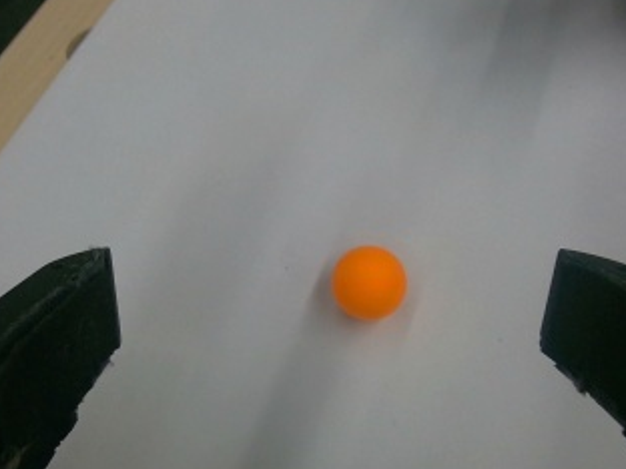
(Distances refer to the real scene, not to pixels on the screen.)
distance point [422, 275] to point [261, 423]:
13 centimeters
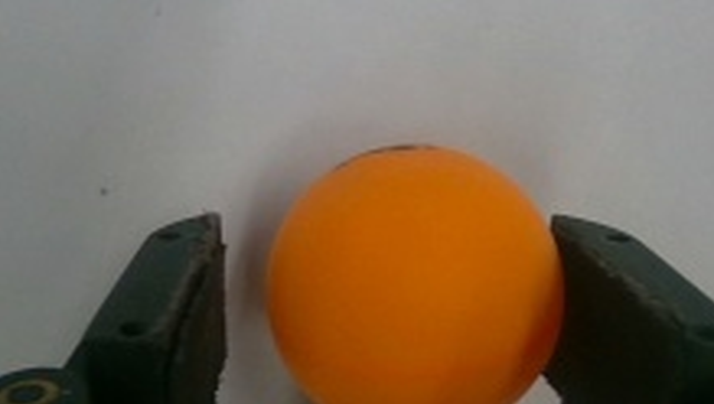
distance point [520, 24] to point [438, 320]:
7 centimeters
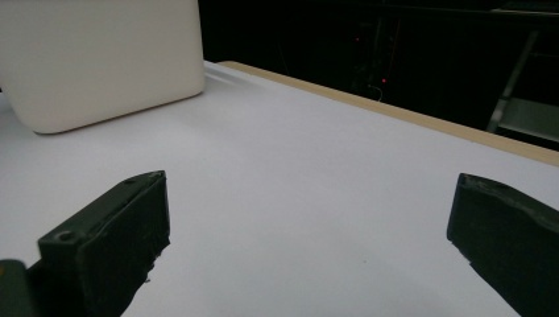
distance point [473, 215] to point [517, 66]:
162 centimeters
